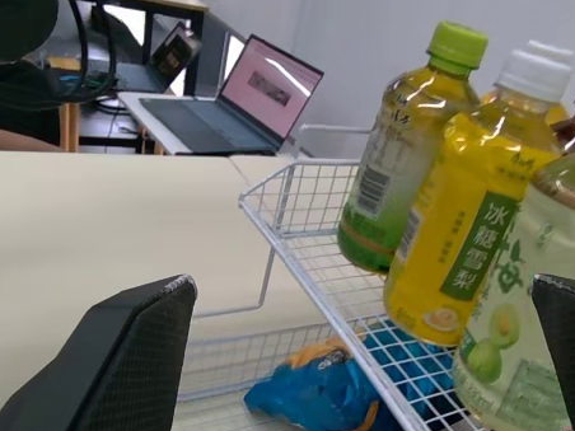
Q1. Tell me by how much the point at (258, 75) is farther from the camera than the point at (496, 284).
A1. The gap is 43.4 inches.

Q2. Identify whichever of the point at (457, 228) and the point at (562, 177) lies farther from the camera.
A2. The point at (457, 228).

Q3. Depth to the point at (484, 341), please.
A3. Estimated at 8.2 inches.

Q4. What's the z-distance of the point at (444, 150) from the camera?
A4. It's roughly 9.2 inches from the lens.

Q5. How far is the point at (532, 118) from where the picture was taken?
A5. 8.6 inches from the camera.

